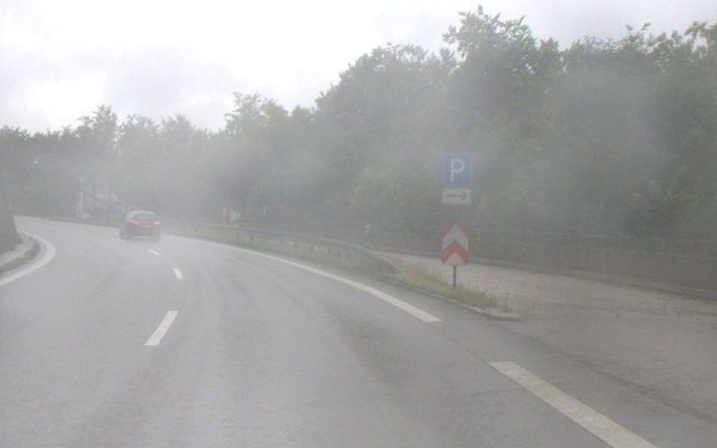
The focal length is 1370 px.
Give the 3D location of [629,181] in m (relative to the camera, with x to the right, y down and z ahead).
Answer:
(11.01, -1.64, 55.96)

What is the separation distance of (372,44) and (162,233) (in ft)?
157

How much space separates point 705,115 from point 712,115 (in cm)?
125

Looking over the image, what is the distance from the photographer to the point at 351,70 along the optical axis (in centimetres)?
2671

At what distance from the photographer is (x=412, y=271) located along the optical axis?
2680 centimetres

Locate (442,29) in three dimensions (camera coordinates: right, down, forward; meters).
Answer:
(1.63, -3.59, 26.59)

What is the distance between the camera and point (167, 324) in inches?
772

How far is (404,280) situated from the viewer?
26.9 meters

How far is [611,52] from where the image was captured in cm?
5612

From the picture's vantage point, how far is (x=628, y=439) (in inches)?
382

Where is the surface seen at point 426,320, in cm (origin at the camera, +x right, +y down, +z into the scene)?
(132, 179, 2679)

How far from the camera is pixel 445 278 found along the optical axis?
26.8 meters

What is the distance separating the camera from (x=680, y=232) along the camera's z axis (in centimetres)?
4639

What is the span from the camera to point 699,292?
32801 mm
